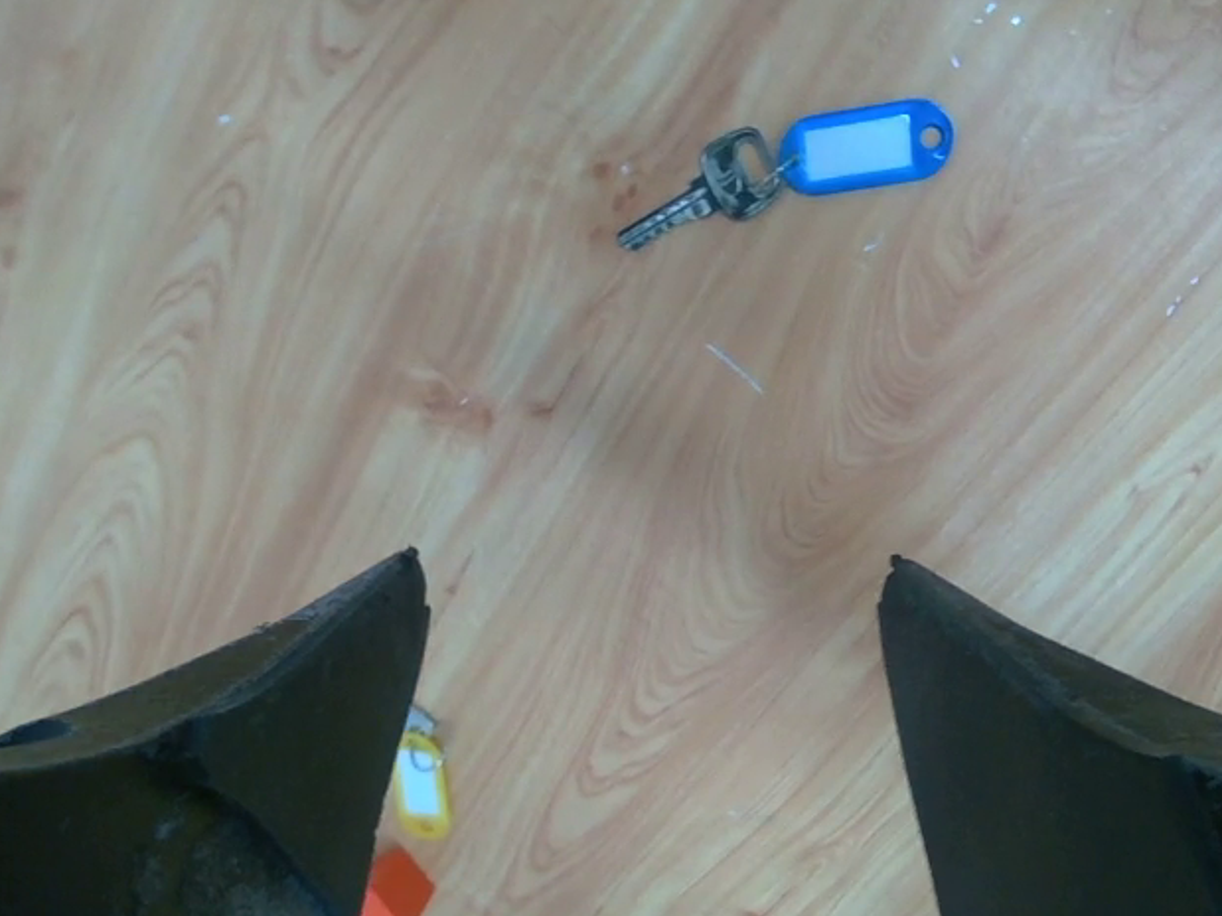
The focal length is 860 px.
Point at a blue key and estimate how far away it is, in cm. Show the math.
Pixel: (881, 145)
Edges: (782, 161), (951, 133)
Size in the image = sqrt((951 - 782)**2 + (161 - 133)**2) = 171 px
Real size ~ 4.8 cm
Distance from the camera = focal length * real size / size in the image = 860 * 4.8 / 171 = 24.1 cm
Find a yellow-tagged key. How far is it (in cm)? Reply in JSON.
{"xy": [421, 778], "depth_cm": 32.9}
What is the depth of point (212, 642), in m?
0.33
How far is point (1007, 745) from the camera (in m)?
0.10
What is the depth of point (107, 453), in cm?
31.9
